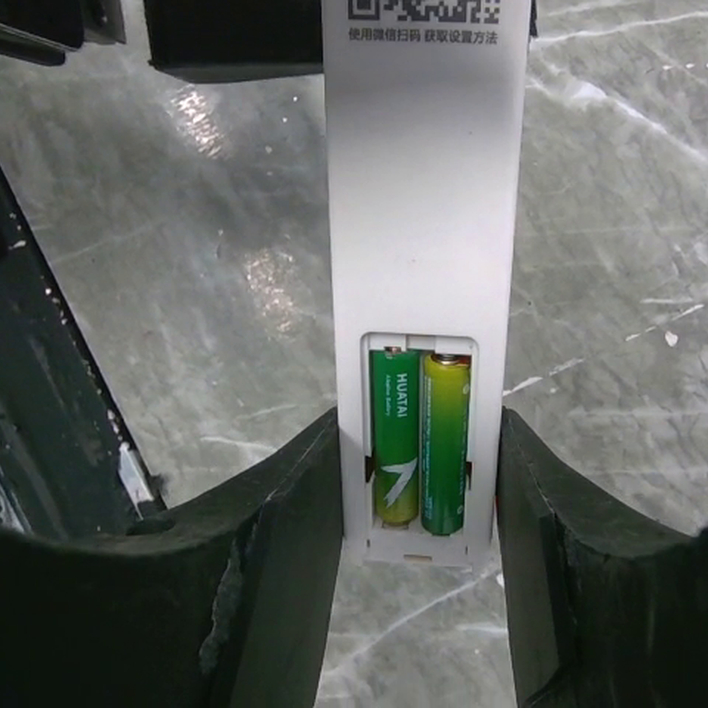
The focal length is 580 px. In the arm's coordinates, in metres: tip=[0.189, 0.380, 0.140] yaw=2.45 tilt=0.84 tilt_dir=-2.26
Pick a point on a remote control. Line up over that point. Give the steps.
Remote control: pixel (424, 177)
Spot straight below the gripper: (420, 423)
Error right in the image ≈ 0.002 m
Error up in the image ≈ 0.051 m
Image right, in the arm's axes = (cos(yaw), sin(yaw)) = (cos(2.45), sin(2.45)) = (-0.770, 0.638)
Image up, in the arm's axes = (-sin(yaw), cos(yaw)) = (-0.638, -0.770)
Move = error right * image right + error up * image up = 0.002 * (-0.770, 0.638) + 0.051 * (-0.638, -0.770) = (-0.034, -0.038) m
Goal = tip + move = (0.189, 0.380) + (-0.034, -0.038) = (0.155, 0.342) m
Length of the move = sqrt((-0.034)^2 + (-0.038)^2) = 0.051 m
Lined up before moving (within 0.02 m)? 0.051 >= 0.02, so no
